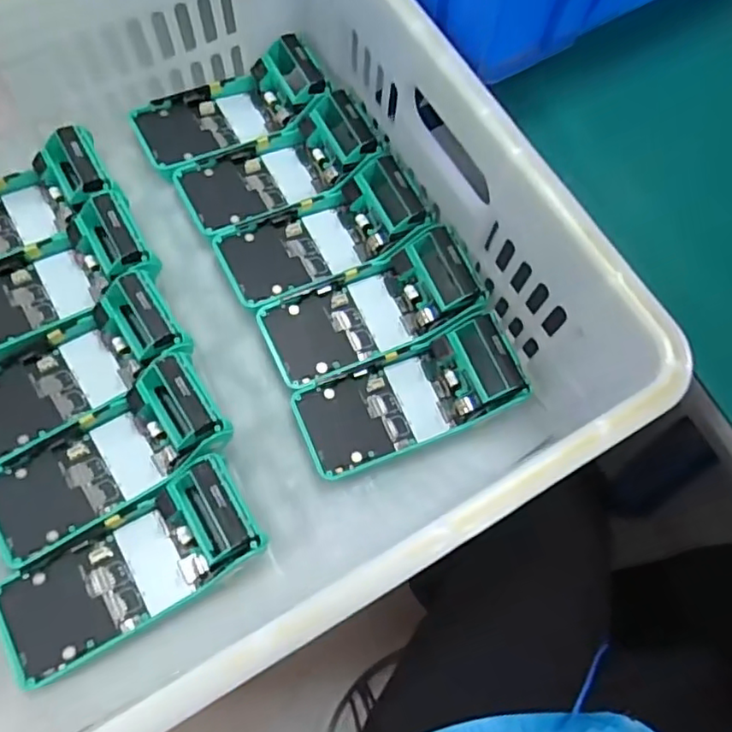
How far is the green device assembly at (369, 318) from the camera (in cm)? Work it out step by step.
Endpoints: (273, 357), (467, 262)
Real span ≈ 16.8 cm
Apparent span = √((467 − 273)² + (357 − 262)²) = 216 px
Focal length ≈ 600 px
Depth = focal length × real span ÷ apparent span = 600 × 16.8 ÷ 216 = 46.7 cm
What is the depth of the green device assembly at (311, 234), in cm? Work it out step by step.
Endpoints: (233, 286), (415, 190)
Real span ≈ 16.8 cm
Apparent span = √((415 − 233)² + (286 − 190)²) = 206 px
Depth = focal length × real span ÷ apparent span = 600 × 16.8 ÷ 206 = 48.9 cm
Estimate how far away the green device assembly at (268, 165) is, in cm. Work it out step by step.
Endpoints: (191, 215), (366, 122)
Real span ≈ 16.7 cm
Apparent span = √((366 − 191)² + (215 − 122)²) = 198 px
Depth = focal length × real span ÷ apparent span = 600 × 16.7 ÷ 198 = 50.6 cm
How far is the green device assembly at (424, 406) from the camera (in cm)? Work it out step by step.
Endpoints: (305, 442), (512, 353)
Real span ≈ 16.9 cm
Apparent span = √((512 − 305)² + (442 − 353)²) = 225 px
Depth = focal length × real span ÷ apparent span = 600 × 16.9 ÷ 225 = 45.1 cm
